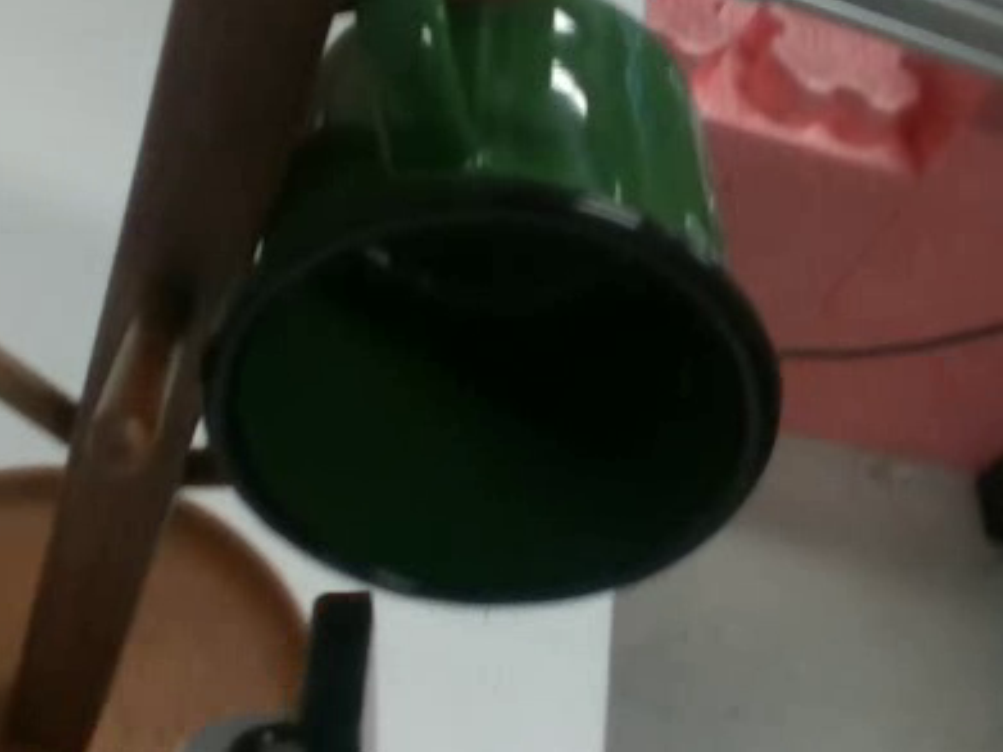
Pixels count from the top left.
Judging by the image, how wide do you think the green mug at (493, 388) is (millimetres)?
82
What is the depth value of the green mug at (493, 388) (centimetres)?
31.1
